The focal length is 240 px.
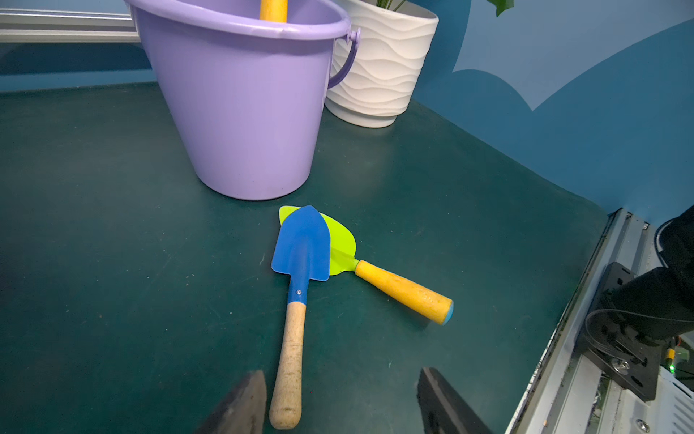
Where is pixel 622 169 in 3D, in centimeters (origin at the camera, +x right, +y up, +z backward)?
(50.3, 10.5, -43.6)

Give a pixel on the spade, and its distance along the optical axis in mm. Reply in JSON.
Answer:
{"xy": [302, 245], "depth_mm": 249}

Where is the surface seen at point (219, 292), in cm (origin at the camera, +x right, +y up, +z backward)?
(-11.4, -5.3, -22.4)

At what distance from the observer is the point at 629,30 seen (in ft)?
1.249

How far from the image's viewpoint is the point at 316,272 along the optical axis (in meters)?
0.246

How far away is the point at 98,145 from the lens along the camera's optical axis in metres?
0.310

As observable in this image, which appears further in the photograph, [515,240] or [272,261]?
[515,240]

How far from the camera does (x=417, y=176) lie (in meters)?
0.401

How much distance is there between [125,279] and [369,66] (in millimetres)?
426

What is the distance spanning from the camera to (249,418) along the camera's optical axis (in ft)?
0.240

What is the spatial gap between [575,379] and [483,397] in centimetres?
11.1

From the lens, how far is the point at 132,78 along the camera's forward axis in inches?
16.81

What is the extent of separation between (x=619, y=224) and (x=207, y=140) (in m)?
0.643

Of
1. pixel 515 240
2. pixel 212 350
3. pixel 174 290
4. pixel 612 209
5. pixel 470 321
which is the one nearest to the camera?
pixel 212 350

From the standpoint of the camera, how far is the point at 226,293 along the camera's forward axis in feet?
0.738

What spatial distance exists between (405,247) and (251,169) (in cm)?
19.8

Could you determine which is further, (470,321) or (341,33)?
(470,321)

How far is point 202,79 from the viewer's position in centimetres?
19.4
